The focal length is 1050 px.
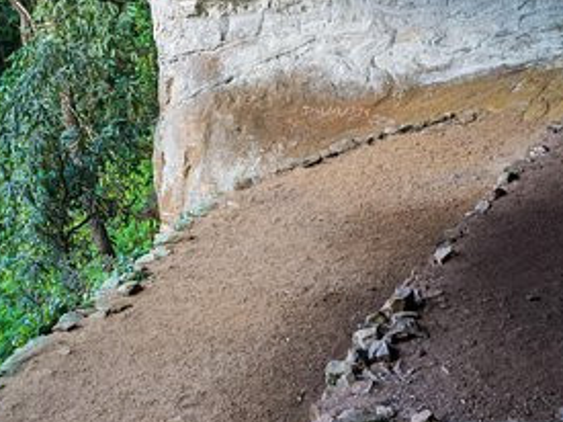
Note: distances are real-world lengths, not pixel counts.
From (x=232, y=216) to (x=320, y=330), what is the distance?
273 centimetres

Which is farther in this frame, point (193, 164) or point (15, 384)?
point (193, 164)

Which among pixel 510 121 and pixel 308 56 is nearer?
pixel 510 121

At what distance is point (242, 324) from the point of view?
6.02 metres

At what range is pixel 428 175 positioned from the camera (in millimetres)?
7797

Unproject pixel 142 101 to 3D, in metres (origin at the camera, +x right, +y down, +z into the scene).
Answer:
(-1.32, -1.04, 9.87)

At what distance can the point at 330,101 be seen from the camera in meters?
9.91

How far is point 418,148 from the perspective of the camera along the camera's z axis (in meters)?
8.50

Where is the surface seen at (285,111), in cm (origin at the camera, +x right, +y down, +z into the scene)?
(4, -96, 1002)

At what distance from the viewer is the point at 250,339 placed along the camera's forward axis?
581 centimetres

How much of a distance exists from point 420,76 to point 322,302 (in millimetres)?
4175

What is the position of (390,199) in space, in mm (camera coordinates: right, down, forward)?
(767, -85, 7465)

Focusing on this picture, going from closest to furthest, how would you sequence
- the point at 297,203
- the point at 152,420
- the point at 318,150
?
the point at 152,420 < the point at 297,203 < the point at 318,150

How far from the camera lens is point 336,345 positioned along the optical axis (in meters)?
5.42

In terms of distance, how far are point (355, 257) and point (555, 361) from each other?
2.51 meters

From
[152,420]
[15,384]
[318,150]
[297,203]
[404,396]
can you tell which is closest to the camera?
[404,396]

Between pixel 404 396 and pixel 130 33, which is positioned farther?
pixel 130 33

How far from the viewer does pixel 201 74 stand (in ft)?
34.4

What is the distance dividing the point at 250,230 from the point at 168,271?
739 millimetres

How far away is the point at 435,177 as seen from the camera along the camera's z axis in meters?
7.71

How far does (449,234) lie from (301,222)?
1873mm

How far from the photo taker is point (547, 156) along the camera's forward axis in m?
6.75

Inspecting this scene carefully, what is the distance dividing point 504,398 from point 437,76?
236 inches
